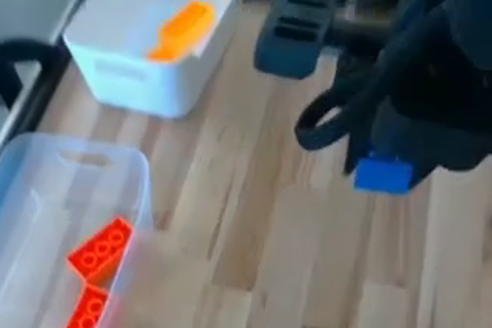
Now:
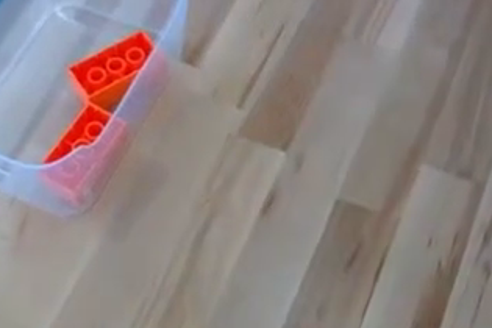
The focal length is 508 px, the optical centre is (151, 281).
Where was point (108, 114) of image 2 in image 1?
[105, 292]
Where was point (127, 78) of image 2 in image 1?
[114, 258]
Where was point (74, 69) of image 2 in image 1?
[70, 258]
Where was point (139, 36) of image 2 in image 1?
[117, 221]
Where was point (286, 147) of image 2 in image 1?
[251, 288]
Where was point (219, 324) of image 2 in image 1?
out of view
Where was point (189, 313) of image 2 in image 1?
out of view
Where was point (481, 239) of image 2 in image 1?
out of view
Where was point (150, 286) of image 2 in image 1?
out of view
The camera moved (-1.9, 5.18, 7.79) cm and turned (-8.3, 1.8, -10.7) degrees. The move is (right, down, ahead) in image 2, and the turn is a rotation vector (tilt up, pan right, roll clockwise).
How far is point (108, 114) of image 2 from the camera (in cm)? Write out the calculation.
In image 1: (105, 292)
Lens distortion: small
Without the rotation = (105, 292) rotated by (8.3, -1.8, 10.7) degrees = (94, 208)
Disparity in y = 208 - 114 = 94 px
Pixels from centre = 208 - 281 = -73 px
Depth = (focal length * move down - pixels from centre * move ahead) / disparity = (508 * 5.18 - (-73) * 7.79) / 94 = (2631.44 - (-568.67)) / 94 = 3200.11 / 94 = 34.0 cm
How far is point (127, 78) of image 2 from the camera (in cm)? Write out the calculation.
In image 1: (114, 258)
Lens distortion: small
Without the rotation = (114, 258) rotated by (8.3, -1.8, 10.7) degrees = (109, 175)
Disparity in y = 175 - 78 = 97 px
Pixels from centre = 175 - 281 = -106 px
Depth = (focal length * move down - pixels from centre * move ahead) / disparity = (508 * 5.18 - (-106) * 7.79) / 97 = (2631.44 - (-825.74)) / 97 = 3457.18 / 97 = 35.6 cm
